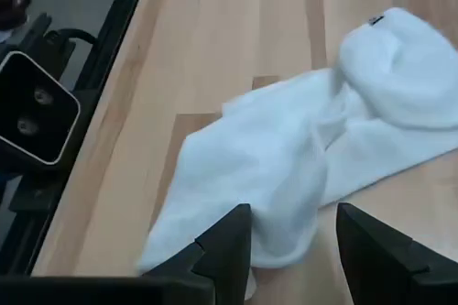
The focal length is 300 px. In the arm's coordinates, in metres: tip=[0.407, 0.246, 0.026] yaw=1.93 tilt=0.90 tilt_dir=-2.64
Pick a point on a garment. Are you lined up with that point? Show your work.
Garment: pixel (327, 131)
Spot straight below the gripper: (293, 223)
Gap right in the picture ≈ 0.018 m
Gap up in the picture ≈ 0.045 m
Picture right, in the arm's axes = (cos(yaw), sin(yaw)) = (cos(1.93), sin(1.93)) = (-0.352, 0.936)
Picture up, in the arm's axes = (-sin(yaw), cos(yaw)) = (-0.936, -0.352)
Move = gap right × picture right + gap up × picture up = 0.018 × (-0.352, 0.936) + 0.045 × (-0.936, -0.352) = (-0.048, 0.001) m
Goal = tip + move = (0.407, 0.246) + (-0.048, 0.001) = (0.359, 0.247) m
Distance to move = √((-0.048)² + 0.001²) = 0.048 m
Lined up (within 0.02 m)? 0.048 ≥ 0.02, so no
